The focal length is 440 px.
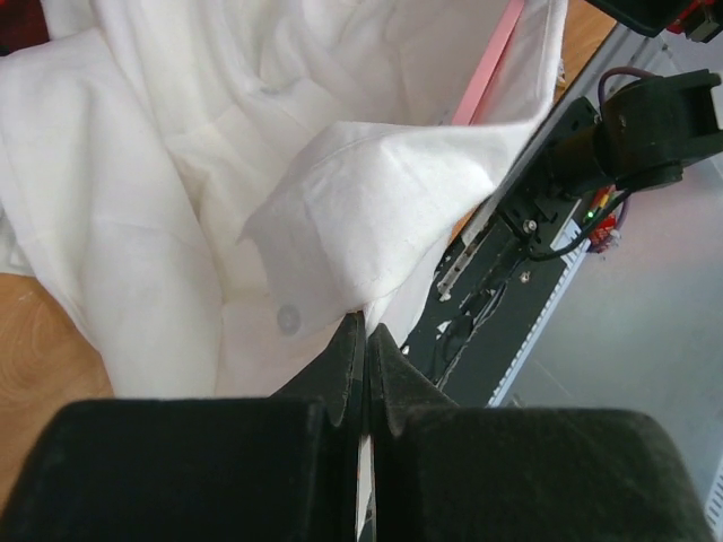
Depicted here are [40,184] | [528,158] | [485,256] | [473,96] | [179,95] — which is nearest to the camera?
[473,96]

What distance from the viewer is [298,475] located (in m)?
0.031

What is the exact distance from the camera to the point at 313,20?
322 millimetres

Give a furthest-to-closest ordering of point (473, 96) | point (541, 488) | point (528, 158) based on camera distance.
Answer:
1. point (528, 158)
2. point (473, 96)
3. point (541, 488)

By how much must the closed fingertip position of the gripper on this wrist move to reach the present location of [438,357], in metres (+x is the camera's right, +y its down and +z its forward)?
(0.062, 0.053, 0.235)

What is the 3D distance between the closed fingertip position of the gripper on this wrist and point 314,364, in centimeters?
5.0

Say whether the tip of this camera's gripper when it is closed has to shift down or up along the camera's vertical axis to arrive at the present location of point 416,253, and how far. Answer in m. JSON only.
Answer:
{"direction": "up", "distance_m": 0.025}

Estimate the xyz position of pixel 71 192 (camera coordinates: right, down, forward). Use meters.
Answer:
(-0.178, -0.049, 0.261)

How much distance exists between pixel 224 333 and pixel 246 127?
142mm

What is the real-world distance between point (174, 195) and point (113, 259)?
0.156 ft

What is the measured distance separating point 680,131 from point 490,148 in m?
0.297

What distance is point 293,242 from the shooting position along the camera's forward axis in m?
0.152

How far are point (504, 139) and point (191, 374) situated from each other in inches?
8.06

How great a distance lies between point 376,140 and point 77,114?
0.690 ft

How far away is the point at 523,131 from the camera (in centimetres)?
14.0

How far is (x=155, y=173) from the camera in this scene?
0.245m

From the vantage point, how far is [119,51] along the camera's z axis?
24.9 centimetres

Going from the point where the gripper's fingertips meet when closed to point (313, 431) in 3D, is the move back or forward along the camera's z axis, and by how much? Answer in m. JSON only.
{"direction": "back", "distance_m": 0.115}

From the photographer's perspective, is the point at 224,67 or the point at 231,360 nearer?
the point at 231,360

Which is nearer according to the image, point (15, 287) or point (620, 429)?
point (620, 429)

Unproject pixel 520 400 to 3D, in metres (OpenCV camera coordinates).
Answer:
(0.145, 0.119, 0.419)

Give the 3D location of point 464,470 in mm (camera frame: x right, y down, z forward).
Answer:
(7, 14, 31)

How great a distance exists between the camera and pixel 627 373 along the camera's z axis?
49.2 cm

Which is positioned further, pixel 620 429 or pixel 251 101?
pixel 251 101

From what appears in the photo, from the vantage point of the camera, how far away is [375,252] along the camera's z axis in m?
0.133

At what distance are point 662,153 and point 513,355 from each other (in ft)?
0.691

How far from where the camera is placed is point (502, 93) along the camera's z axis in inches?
6.13
